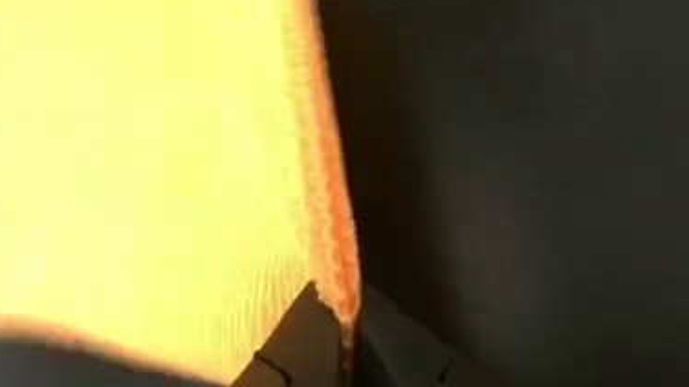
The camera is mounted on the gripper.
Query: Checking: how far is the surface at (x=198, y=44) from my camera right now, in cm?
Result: 19.1 centimetres
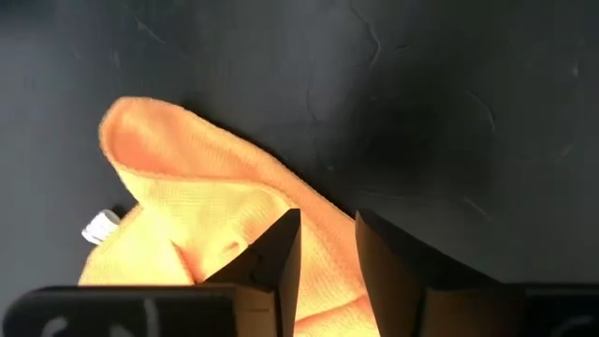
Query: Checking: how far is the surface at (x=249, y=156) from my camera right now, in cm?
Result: 12.9 centimetres
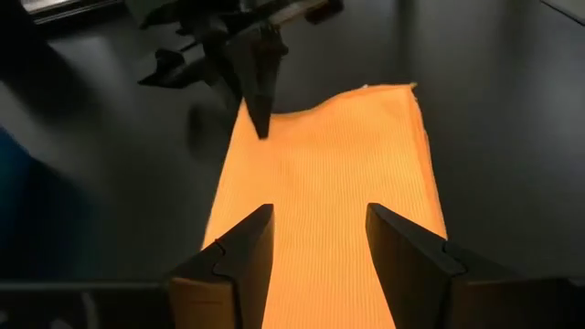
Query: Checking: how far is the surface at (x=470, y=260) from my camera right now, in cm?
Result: 6.4 centimetres
